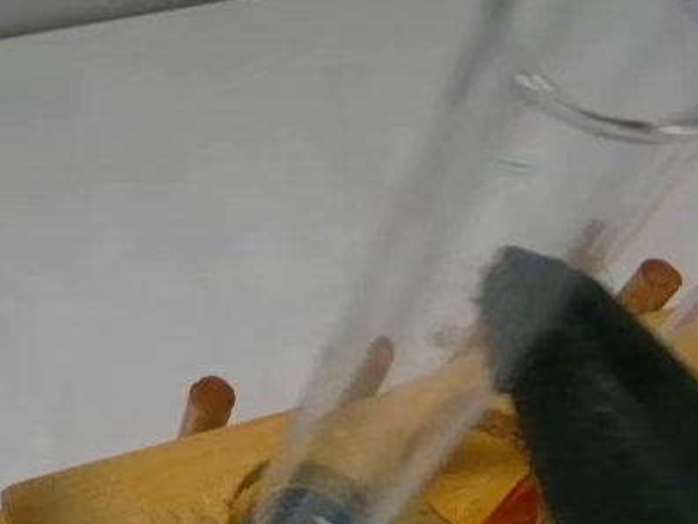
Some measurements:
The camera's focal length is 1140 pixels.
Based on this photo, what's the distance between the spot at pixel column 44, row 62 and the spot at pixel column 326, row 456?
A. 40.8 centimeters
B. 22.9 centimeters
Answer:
B.
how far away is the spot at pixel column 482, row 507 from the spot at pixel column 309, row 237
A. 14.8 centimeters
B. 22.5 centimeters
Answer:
A.
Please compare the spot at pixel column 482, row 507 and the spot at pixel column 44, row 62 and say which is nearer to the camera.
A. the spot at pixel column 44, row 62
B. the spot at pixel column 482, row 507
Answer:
B.
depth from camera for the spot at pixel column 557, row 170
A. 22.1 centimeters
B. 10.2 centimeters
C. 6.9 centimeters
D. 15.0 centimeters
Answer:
B.
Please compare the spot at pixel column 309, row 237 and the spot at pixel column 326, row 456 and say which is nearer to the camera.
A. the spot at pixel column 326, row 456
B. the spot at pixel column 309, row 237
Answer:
A.
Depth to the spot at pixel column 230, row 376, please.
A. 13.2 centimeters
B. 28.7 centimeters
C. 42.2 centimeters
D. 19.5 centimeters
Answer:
B.
